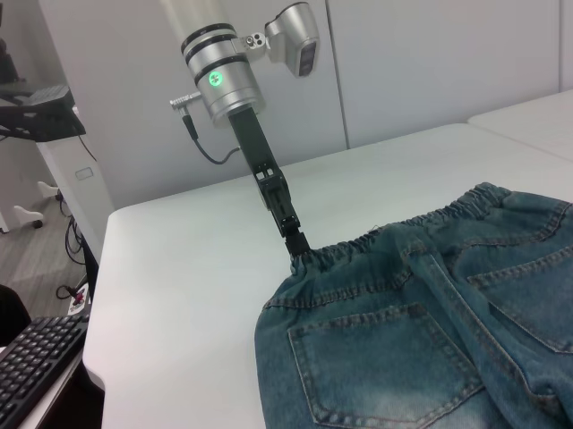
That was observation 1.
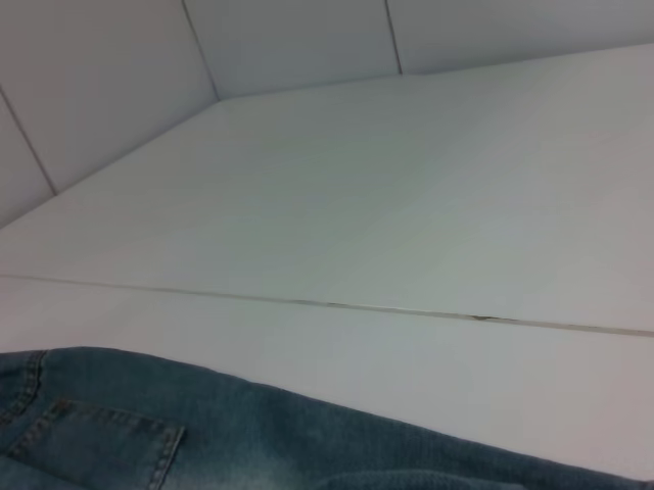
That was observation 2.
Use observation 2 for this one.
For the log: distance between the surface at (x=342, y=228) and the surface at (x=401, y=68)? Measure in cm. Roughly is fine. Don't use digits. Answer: Forty-eight centimetres.
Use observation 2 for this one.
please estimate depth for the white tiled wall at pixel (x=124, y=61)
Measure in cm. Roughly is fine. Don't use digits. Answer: Ninety-seven centimetres.
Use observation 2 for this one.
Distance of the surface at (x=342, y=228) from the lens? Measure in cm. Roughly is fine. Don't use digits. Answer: Fifty-six centimetres.
